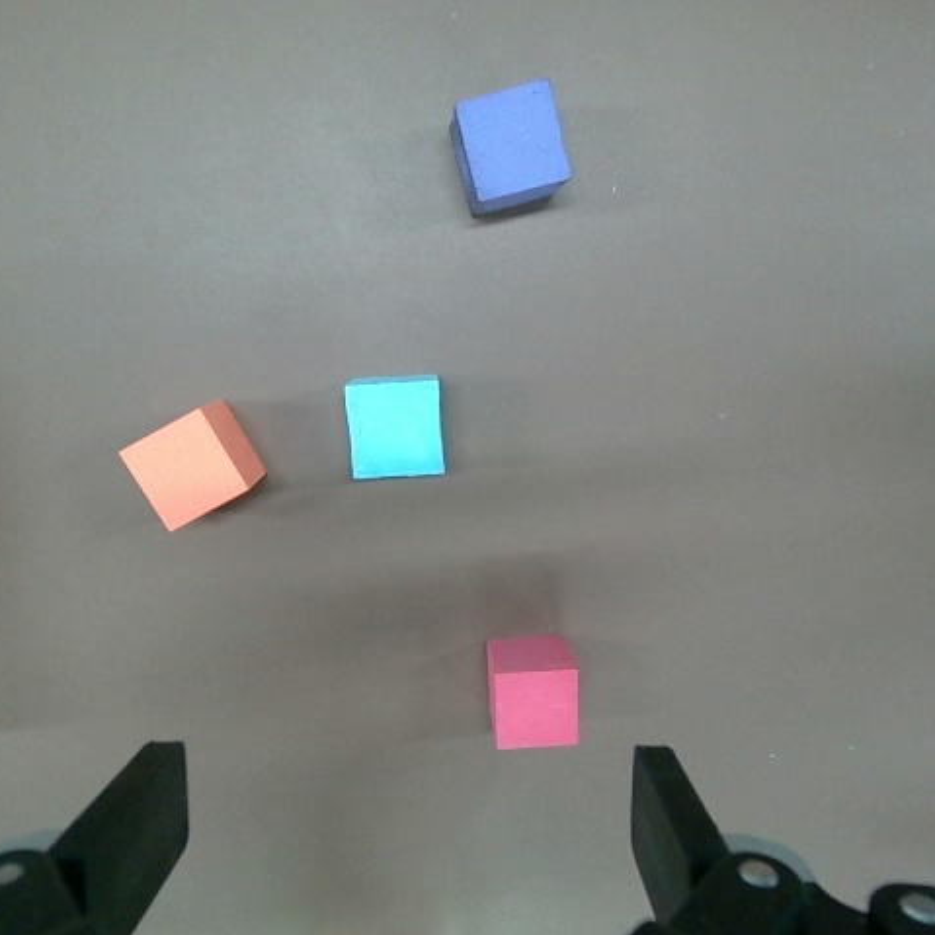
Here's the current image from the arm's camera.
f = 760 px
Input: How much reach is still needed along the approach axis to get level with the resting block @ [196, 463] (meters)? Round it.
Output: Only counting the approach direction, the resting block @ [196, 463] is forward of the fingertip plane by 0.31m.
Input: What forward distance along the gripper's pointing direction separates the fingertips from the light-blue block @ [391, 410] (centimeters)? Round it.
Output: The approach depth from the fingertips to the light-blue block @ [391, 410] is about 32cm.
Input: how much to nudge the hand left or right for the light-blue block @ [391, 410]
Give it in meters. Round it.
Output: Measured sideways from the fingers, the position of the light-blue block @ [391, 410] is 0.03m left.
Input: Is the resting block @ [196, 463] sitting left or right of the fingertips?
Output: Relative to my fingers, the resting block @ [196, 463] is on my left.
